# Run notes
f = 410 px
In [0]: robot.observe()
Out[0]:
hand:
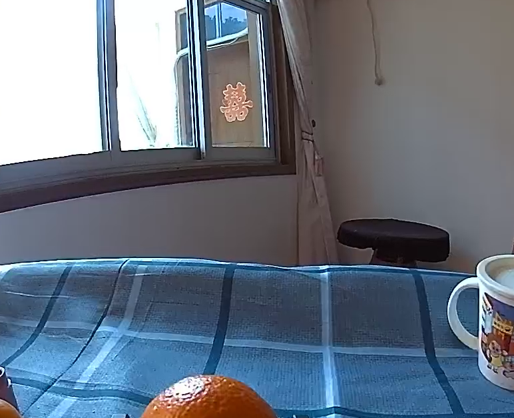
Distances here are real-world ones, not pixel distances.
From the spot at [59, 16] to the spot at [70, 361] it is 1.50 m.
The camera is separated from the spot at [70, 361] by 0.34 m.
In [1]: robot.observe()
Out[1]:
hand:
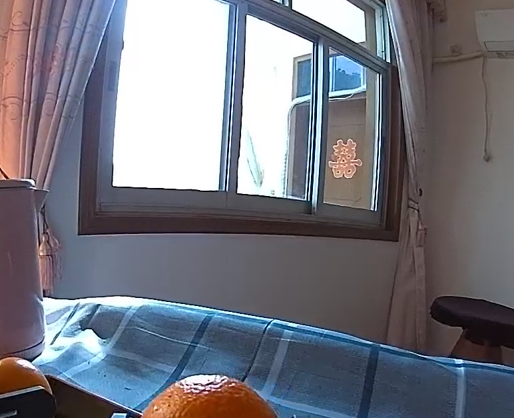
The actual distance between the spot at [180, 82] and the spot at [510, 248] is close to 2.00 m.
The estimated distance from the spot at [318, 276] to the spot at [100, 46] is 1.39 m.
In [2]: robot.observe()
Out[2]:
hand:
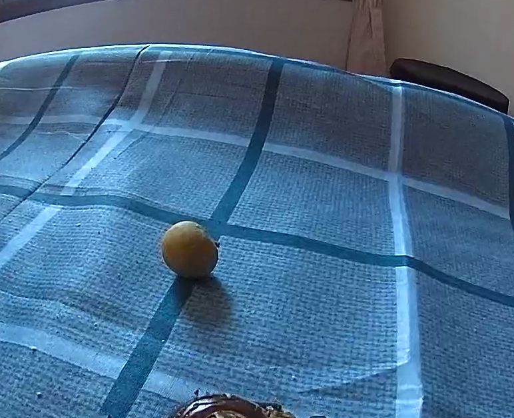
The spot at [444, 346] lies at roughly 0.16 m from the camera.
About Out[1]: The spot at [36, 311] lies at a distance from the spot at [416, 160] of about 2.30 m.
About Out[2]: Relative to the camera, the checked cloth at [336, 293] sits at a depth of 0.19 m.
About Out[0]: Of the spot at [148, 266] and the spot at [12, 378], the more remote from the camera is the spot at [148, 266].
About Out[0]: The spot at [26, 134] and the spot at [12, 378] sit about 1.23 m from each other.
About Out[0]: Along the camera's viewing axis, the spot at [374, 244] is 1.98 m out.
